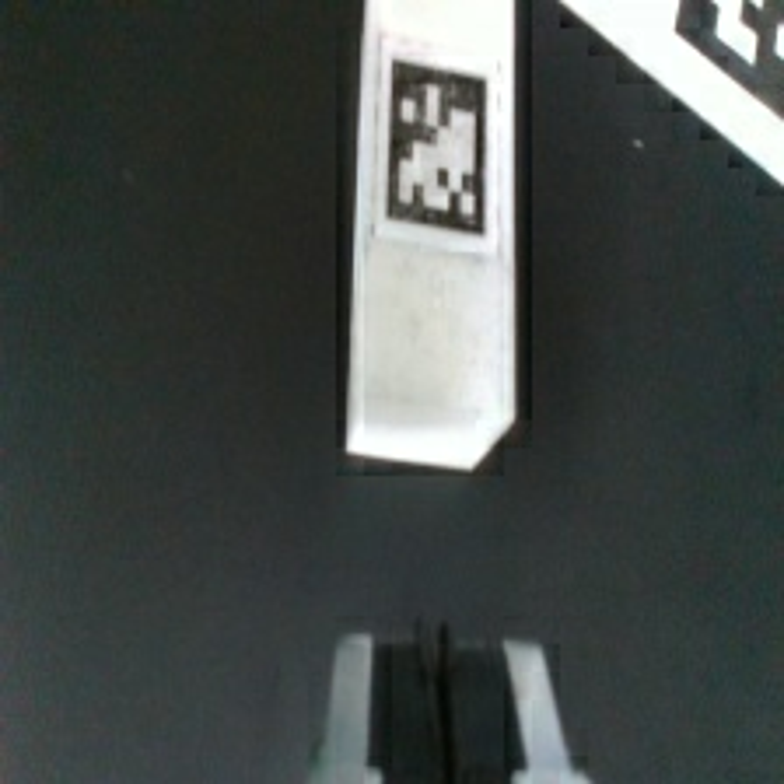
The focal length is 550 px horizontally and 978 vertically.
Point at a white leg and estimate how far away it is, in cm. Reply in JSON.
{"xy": [439, 281], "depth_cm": 10.7}
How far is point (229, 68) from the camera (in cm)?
13.9
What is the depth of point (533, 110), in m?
0.15
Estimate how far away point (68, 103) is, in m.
0.13
